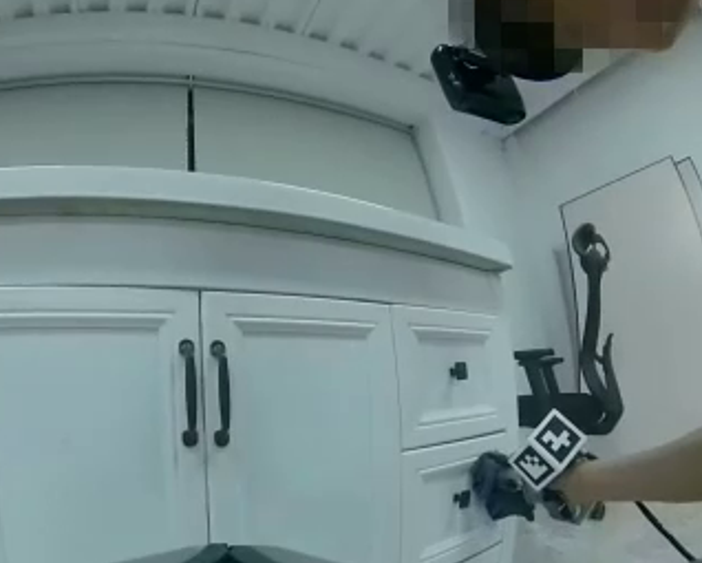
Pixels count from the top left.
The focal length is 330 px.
**Question:** What is the distance between the camera and the spot at x=162, y=102?
**Answer:** Depth: 175.5 cm.

**Question:** Can you tell how far the double doors at pixel x=87, y=458 is from the camera?
**Answer:** Somewhere near 22.5 cm.

**Question:** Depth to the spot at x=418, y=296, please.
**Answer:** Roughly 58.2 cm.

**Question:** Could you tell me how far apart the spot at x=288, y=142 and the spot at x=38, y=285 really are?
**Answer:** 200.7 cm

**Question:** Say whether the spot at x=250, y=213 sits closer to the lens than the spot at x=288, y=142 does.
**Answer:** Yep.

**Question:** Hey, which is nearer the camera, the spot at x=38, y=285 or the spot at x=305, y=447?
**Answer:** The spot at x=38, y=285 is closest.

**Question:** How far from the double doors at pixel x=87, y=458 is the spot at x=12, y=179?
**Answer:** The distance is about 32.6 cm.

